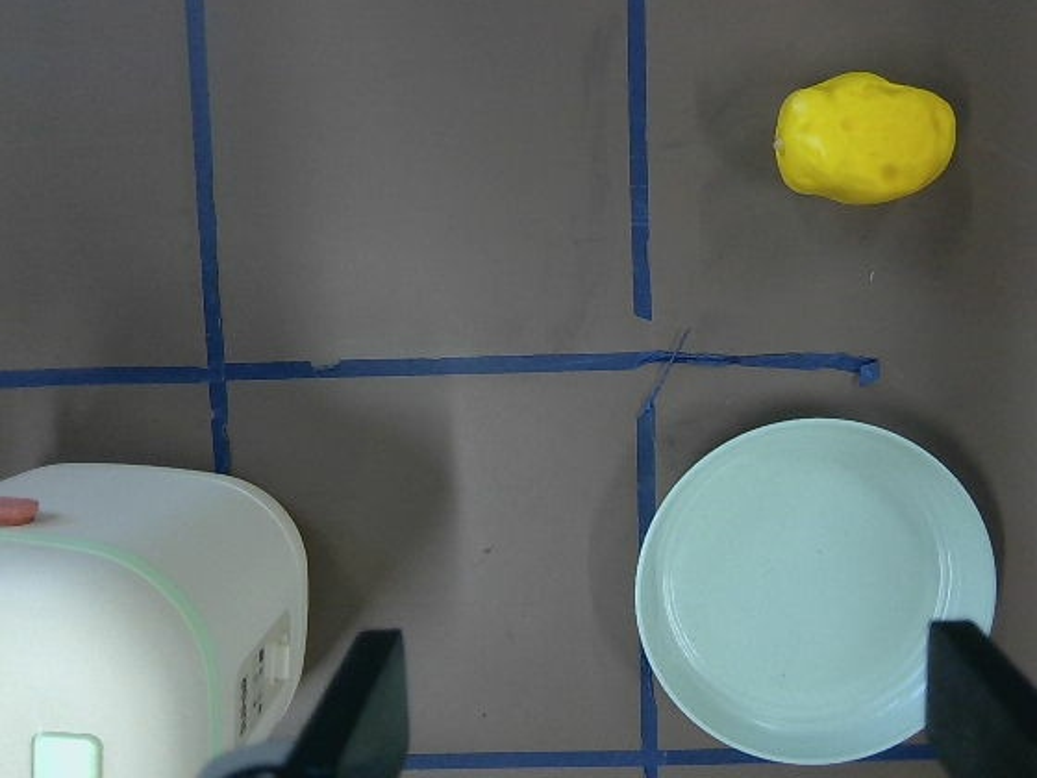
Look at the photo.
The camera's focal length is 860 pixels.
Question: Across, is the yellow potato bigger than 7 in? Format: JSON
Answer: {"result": false}

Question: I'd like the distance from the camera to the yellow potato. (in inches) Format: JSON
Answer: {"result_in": 16.5}

